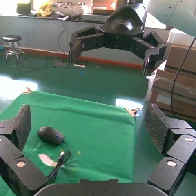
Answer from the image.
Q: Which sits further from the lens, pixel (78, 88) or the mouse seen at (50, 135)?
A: The farther one is pixel (78, 88).
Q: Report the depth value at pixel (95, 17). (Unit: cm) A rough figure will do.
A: I'd estimate 342 cm.
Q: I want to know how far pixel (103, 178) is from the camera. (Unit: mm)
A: Pixel (103, 178) sits about 563 mm away.
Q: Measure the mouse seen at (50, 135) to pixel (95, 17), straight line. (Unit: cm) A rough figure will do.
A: Somewhere around 325 cm.
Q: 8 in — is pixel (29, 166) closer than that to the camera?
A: Yes
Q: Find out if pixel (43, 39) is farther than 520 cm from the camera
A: No
